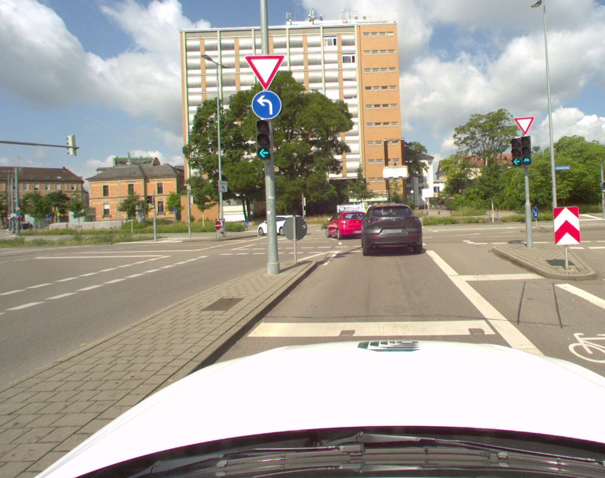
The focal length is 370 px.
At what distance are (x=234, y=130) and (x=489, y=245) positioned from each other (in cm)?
3878

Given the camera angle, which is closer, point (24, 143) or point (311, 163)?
point (24, 143)

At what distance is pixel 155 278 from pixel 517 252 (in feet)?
29.4

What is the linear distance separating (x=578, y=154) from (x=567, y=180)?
9.31ft

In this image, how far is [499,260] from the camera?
335 inches

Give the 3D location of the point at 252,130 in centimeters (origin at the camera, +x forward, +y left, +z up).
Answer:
(4504, 549, 1266)

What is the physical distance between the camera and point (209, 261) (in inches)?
491

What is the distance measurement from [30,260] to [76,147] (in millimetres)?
7941

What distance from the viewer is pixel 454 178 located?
211 feet

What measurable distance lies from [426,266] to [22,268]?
13908mm

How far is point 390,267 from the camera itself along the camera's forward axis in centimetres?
863

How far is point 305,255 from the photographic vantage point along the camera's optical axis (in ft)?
40.7

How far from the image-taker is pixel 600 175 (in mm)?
29765

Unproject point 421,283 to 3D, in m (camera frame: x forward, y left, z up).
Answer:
(6.82, -2.28, -0.84)

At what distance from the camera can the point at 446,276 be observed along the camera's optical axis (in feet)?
24.0

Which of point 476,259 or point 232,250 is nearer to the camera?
point 476,259

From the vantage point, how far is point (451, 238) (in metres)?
14.9

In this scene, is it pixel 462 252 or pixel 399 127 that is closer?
pixel 462 252

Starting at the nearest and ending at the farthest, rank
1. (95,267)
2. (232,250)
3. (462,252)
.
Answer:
1. (462,252)
2. (95,267)
3. (232,250)

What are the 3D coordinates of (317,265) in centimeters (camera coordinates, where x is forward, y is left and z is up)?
(953, -47, -65)

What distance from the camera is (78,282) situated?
10548mm

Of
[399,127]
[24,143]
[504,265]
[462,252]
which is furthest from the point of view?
[399,127]

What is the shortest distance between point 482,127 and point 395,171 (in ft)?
66.4
